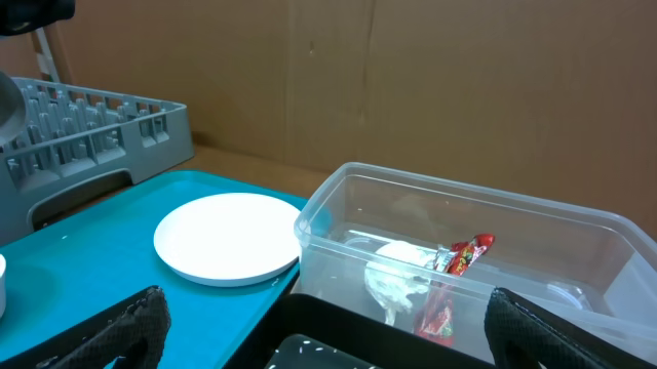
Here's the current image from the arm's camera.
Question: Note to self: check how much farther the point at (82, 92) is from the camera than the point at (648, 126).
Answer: by 10 inches

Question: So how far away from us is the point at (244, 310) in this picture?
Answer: I'd estimate 13 inches.

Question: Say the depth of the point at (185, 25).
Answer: I'd estimate 26 inches.

